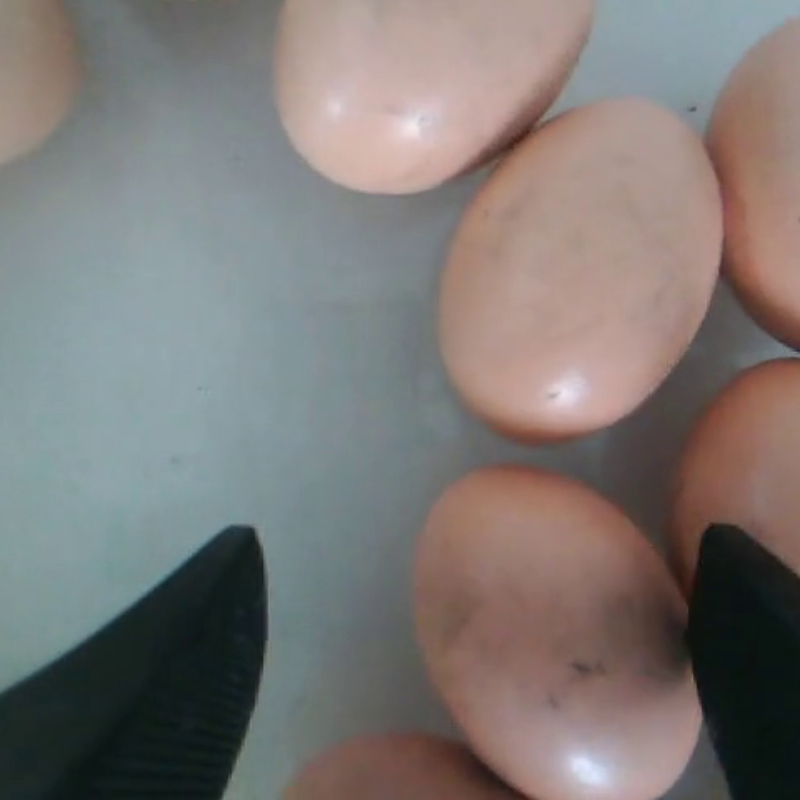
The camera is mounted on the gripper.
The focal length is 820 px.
Would the smooth oval brown egg at x=795, y=457 remain out ahead of the end effector after it moves 1 in forward?
[A] Yes
[B] No
Answer: [B] No
hand lined up w/ the smooth oval brown egg at x=795, y=457 to within 1 in?
[A] No
[B] Yes
Answer: [A] No
